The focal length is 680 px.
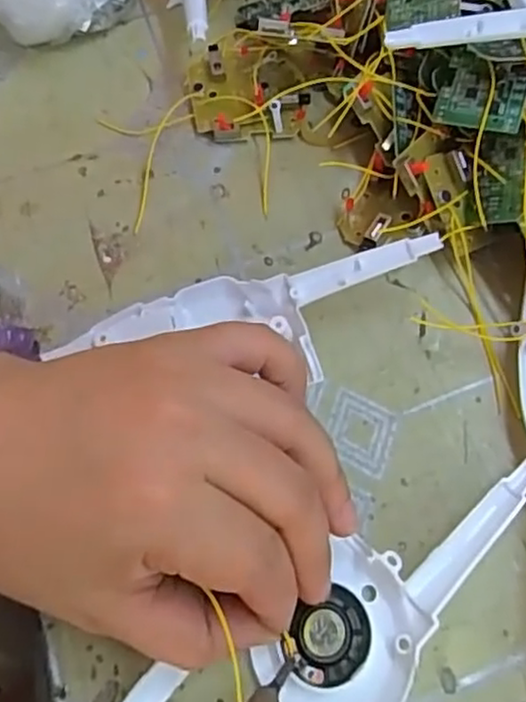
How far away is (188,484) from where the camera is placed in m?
0.184

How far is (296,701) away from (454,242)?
0.169 m

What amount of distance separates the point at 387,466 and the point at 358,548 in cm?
3.1

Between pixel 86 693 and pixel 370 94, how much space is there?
0.239 m

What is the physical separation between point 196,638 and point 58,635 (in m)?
0.063

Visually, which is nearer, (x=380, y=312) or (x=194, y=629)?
(x=194, y=629)

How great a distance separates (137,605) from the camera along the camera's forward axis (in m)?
0.201

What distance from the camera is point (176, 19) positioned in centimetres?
34.7

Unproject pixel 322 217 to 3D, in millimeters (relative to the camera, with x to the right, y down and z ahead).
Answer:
(27, -60, 290)

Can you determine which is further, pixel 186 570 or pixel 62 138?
pixel 62 138

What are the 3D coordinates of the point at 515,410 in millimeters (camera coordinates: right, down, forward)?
(95, 20, 255)

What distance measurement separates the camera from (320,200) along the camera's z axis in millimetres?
291

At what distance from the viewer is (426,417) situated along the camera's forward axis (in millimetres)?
259

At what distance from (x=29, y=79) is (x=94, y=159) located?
0.070 m

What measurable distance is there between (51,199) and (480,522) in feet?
0.731

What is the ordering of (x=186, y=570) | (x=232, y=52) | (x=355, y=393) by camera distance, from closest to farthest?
(x=186, y=570), (x=355, y=393), (x=232, y=52)

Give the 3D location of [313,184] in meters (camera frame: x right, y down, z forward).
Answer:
(0.023, -0.076, 0.295)

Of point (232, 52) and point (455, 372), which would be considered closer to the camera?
point (455, 372)

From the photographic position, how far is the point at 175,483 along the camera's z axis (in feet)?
0.594

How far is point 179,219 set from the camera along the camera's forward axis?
0.974 ft

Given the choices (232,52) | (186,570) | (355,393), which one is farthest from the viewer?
(232,52)

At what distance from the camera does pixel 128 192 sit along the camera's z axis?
306mm

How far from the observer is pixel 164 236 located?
294mm
